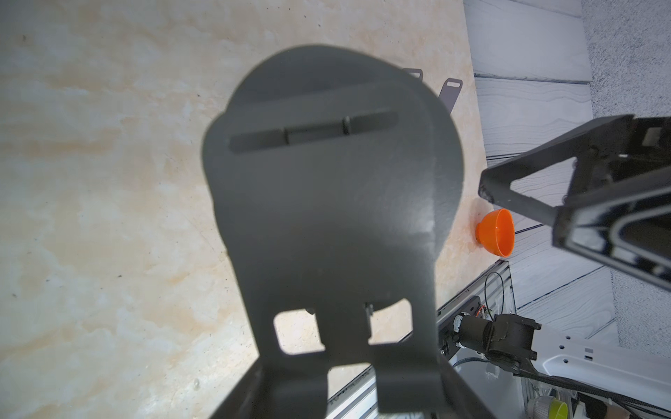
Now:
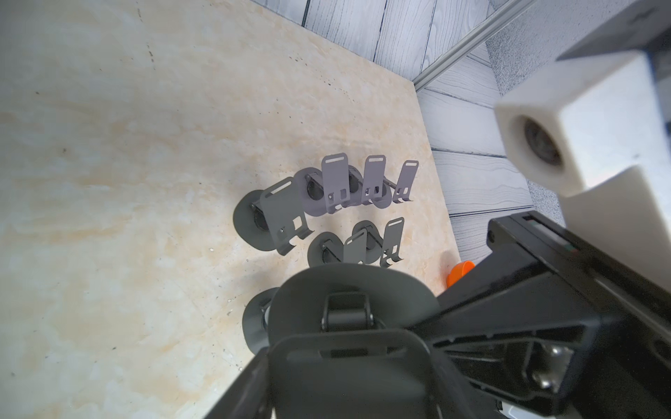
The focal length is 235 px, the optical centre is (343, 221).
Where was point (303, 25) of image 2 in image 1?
out of view
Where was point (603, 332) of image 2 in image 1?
moved
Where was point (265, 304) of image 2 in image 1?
hidden
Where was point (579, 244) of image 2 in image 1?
moved
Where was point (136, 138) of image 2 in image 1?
[113, 29]
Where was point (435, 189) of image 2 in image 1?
[474, 125]
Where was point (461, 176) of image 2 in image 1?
[507, 109]
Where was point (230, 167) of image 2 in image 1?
[234, 78]
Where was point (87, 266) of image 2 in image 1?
[76, 186]
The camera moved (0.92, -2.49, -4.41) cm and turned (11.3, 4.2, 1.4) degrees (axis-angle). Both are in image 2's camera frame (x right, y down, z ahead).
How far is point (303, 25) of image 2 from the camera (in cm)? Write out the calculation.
Match in image 1: out of view, so can't triangulate
Depth by eye ≈ 49.7 cm
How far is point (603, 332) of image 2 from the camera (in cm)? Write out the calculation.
Match in image 1: it moved, so can't triangulate
Depth by eye ≈ 7.8 cm
